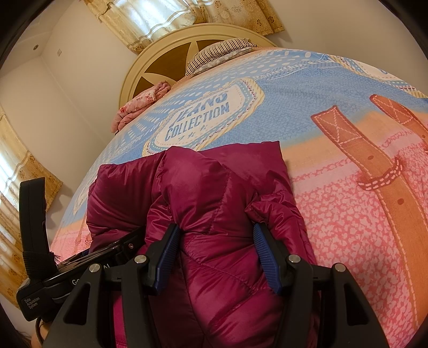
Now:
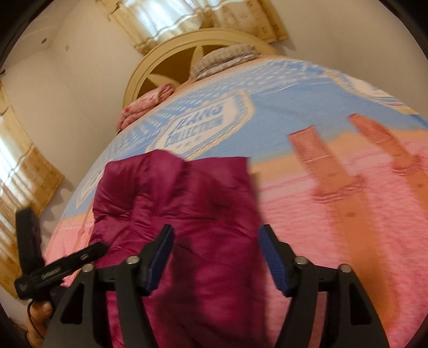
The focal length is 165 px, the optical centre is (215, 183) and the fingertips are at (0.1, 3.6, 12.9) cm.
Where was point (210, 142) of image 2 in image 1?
[219, 130]
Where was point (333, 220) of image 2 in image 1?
[383, 209]
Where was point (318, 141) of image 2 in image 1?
[346, 122]
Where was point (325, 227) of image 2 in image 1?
[377, 219]
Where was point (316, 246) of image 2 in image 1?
[373, 243]
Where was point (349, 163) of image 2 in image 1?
[384, 144]
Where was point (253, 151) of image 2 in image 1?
[274, 136]
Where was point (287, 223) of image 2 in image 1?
[336, 219]
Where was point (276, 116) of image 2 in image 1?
[291, 99]
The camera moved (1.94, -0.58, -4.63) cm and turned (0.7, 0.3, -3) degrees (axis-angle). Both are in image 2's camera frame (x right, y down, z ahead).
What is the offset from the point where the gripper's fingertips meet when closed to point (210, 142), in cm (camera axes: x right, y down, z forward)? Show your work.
Match in image 1: (219, 130)
Lens distortion: small
Without the rotation = (219, 130) rotated by (-0.7, -0.3, 3) degrees = (221, 132)
Shift in x = 221 − 210 = 11 px
Pixels from centre = 221 − 215 = 6 px
Depth = (focal length × move right − pixels from centre × move ahead) ÷ shift = (165 × 1.94 − 6 × (-4.63)) ÷ 11 = (320.1 − (-27.78)) ÷ 11 = 347.88 ÷ 11 = 31.6 cm
Right of the camera ≈ -1.0 cm
Down from the camera ≈ -8.2 cm
From the fingertips = (right, down, depth) − fingertips = (-1.0, -8.2, 31.6) − (0.1, 3.6, 12.9) = (-1.1, -11.8, 18.7) cm
Between the fingers? no
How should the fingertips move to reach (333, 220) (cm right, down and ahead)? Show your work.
Match in image 1: (383, 209)
Lens distortion: too large to triangulate
Depth ≈ 11.8 cm
Right of the camera ≈ 10.6 cm
Down from the camera ≈ 3.3 cm
From the fingertips = (right, down, depth) − fingertips = (10.6, 3.3, 11.8) − (0.1, 3.6, 12.9) = (10.5, -0.3, -1.1) cm
Between the fingers? no
